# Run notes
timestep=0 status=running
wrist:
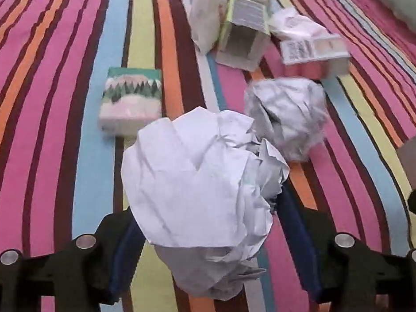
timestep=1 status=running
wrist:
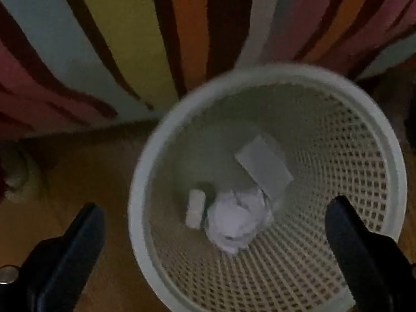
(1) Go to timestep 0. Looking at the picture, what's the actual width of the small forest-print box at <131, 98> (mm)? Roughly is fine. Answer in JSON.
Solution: {"result_mm": 51}
